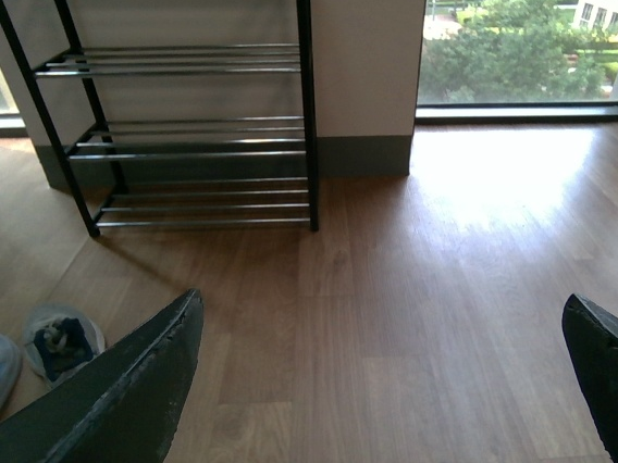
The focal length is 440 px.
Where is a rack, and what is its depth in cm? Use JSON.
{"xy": [279, 199], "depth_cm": 108.5}
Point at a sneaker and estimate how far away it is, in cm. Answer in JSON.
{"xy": [61, 338], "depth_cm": 63.6}
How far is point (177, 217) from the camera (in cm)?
101.3
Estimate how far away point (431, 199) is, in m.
1.083
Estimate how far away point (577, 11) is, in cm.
138.0
